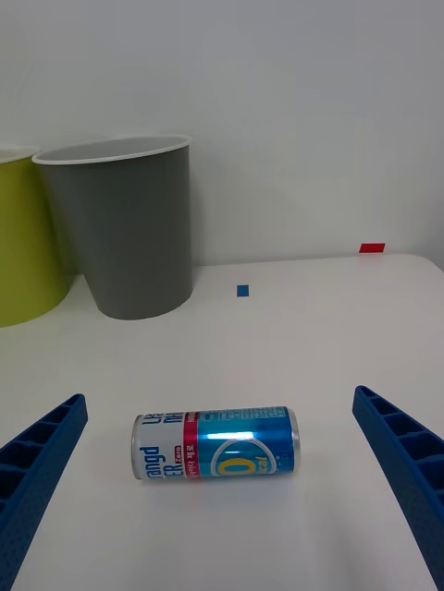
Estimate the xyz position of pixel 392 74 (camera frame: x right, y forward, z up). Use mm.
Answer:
(255, 524, 328)

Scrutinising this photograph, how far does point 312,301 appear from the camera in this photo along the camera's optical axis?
539 mm

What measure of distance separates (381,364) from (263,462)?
0.20 metres

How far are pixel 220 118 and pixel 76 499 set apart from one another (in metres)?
0.53

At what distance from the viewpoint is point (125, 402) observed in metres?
0.39

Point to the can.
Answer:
[215, 444]

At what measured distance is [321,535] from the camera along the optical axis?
0.26 m

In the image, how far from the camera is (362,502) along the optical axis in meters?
0.28

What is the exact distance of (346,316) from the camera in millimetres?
499

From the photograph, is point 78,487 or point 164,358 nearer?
point 78,487

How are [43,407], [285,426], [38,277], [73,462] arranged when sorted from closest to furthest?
1. [285,426]
2. [73,462]
3. [43,407]
4. [38,277]

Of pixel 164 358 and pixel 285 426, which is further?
pixel 164 358

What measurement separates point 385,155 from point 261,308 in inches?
12.82

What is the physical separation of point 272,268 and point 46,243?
0.36m

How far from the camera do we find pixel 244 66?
52.2 cm

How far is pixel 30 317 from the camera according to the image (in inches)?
21.54

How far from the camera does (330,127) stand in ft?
1.84

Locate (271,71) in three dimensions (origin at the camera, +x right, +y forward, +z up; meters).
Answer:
(0.078, 0.525, 0.331)
